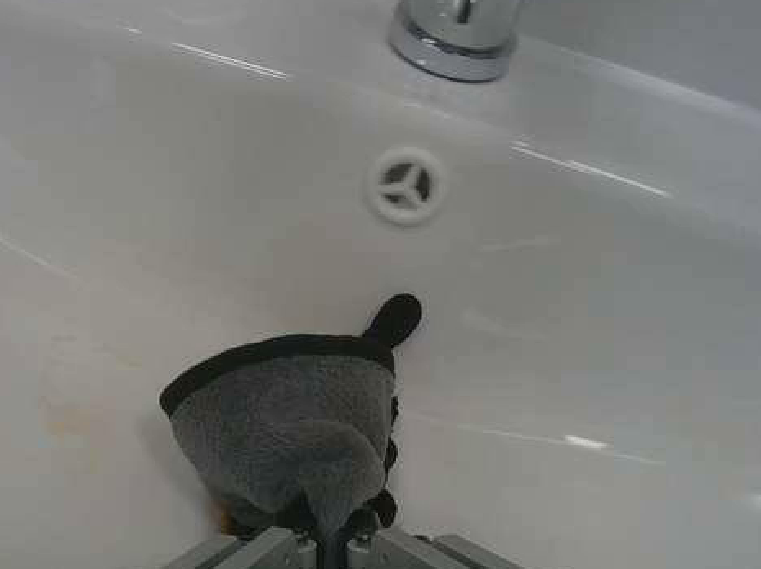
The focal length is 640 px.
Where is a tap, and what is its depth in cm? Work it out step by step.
Pixel: (462, 13)
Opposite edges: (390, 29), (516, 29)
Apparent span = 516 - 390 = 126 px
Actual span: about 4.6 cm
Depth = focal length * actual span / apparent span = 640 * 4.6 / 126 = 23.4 cm
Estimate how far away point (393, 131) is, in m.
0.218
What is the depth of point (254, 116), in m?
0.224
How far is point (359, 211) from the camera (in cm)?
23.3
